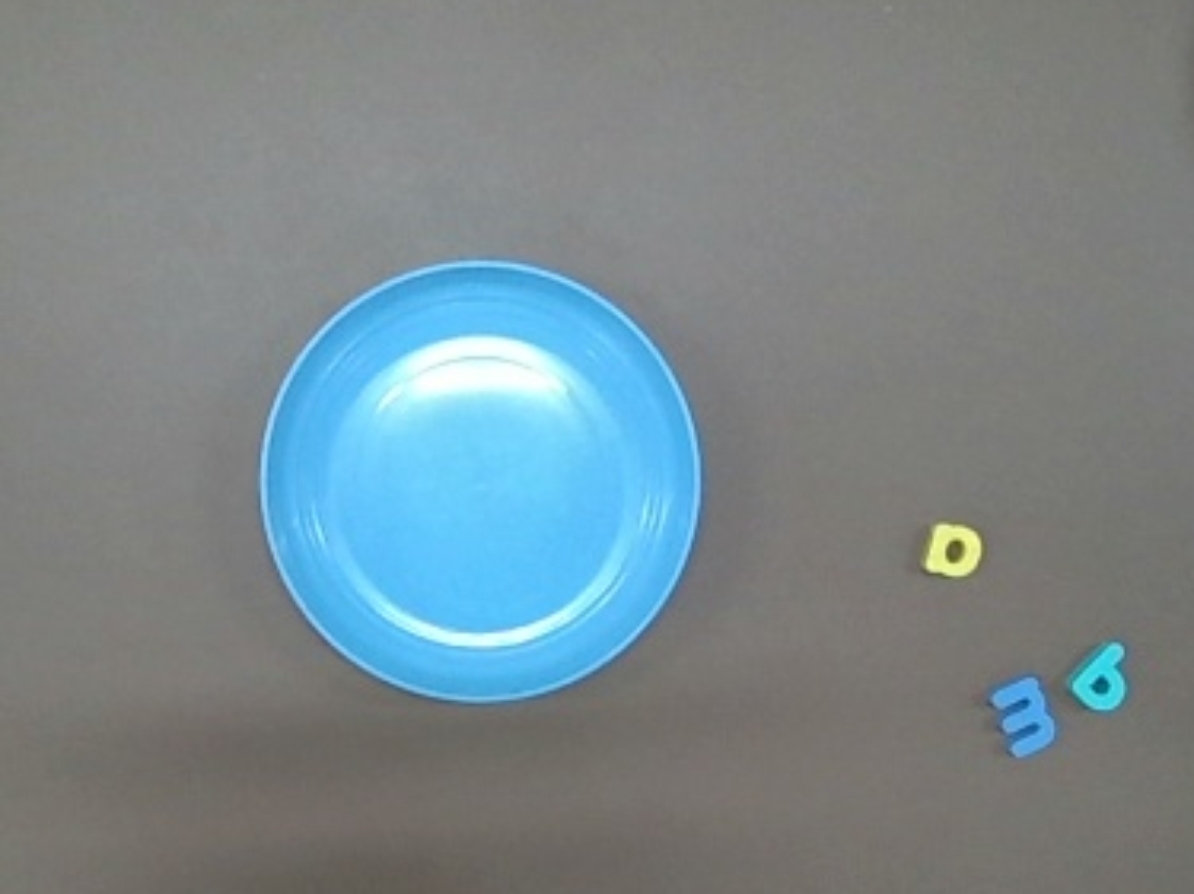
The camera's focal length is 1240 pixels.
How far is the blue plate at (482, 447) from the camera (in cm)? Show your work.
Physical size ≈ 19.7 cm
Edges: (480, 262), (480, 701)
Apparent size = 701 - 262 = 439 px
Distance from the camera = focal length * physical size / apparent size = 1240 * 19.7 / 439 = 55.6 cm
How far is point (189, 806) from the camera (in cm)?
59.4
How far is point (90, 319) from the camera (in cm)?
55.9
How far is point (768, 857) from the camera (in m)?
0.610
